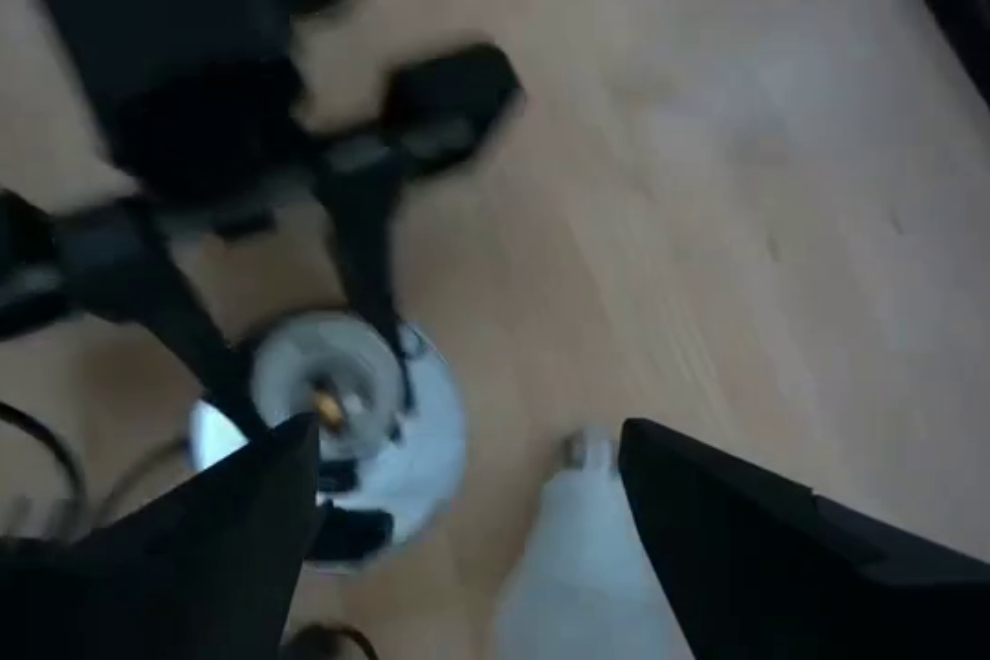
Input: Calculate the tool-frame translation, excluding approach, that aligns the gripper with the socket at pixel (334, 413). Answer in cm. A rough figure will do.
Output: Shift 4 centimeters to the left and 4 centimeters down.
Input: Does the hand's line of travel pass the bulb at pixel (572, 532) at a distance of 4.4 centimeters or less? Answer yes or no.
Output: No
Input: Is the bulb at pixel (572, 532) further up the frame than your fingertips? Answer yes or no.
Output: No.
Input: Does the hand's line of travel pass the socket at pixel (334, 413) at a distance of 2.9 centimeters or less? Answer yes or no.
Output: No
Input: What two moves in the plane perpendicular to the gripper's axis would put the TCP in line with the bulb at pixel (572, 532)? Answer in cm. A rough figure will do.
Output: The in-plane displacement from the gripper axis to the bulb at pixel (572, 532) amounts to 5 centimeters to the right and 9 centimeters down.
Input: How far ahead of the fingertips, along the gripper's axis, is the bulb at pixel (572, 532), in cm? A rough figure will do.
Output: Close to 8 centimeters.
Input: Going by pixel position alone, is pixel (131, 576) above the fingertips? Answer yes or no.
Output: No.
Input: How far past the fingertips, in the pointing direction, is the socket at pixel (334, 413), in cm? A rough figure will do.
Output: About 9 centimeters along the axis.
